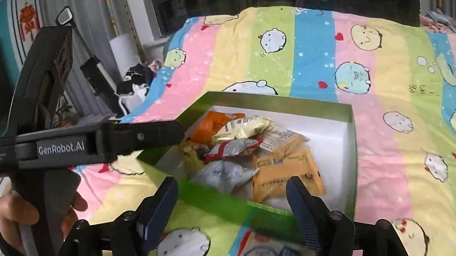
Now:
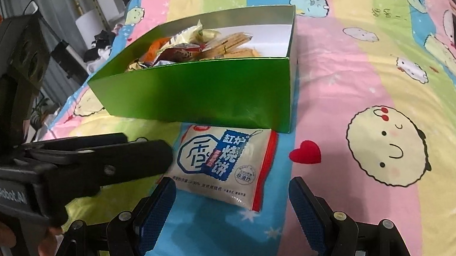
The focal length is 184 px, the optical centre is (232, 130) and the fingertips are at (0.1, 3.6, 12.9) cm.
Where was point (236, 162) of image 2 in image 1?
out of view
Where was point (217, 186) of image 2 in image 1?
out of view
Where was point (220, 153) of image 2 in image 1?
out of view
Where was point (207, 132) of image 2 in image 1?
[267, 245]
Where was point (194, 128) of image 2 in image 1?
[255, 237]
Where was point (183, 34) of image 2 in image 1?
[243, 127]
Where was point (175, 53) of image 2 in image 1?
[235, 149]
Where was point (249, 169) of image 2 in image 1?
out of view
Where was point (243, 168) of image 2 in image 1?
out of view
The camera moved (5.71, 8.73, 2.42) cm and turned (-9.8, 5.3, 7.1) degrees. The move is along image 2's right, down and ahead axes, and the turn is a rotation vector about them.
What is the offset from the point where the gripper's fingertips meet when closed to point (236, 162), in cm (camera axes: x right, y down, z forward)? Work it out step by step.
Match in image 1: out of view, so can't triangulate
Depth by eye: about 13.5 cm
Right of the camera = (x - centre x) * depth / focal length = (236 - 232) * 13.5 / 184 = 0.3 cm
Down from the camera = (y - centre y) * depth / focal length = (162 - 130) * 13.5 / 184 = 2.3 cm
From the fingertips = (right, down, depth) - fingertips = (0.3, 2.3, 13.5) - (0.1, 3.6, 12.9) = (0.2, -1.3, 0.6) cm
Would closing now pinch that exact spot? maybe
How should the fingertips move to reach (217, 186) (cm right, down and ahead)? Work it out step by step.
Match in image 1: out of view, so can't triangulate
Depth by eye: about 12.7 cm
Right of the camera = (x - centre x) * depth / focal length = (217 - 232) * 12.7 / 184 = -1.0 cm
Down from the camera = (y - centre y) * depth / focal length = (186 - 130) * 12.7 / 184 = 3.9 cm
From the fingertips = (right, down, depth) - fingertips = (-1.0, 3.9, 12.7) - (0.1, 3.6, 12.9) = (-1.1, 0.3, -0.2) cm
Would closing now pinch that exact spot? yes
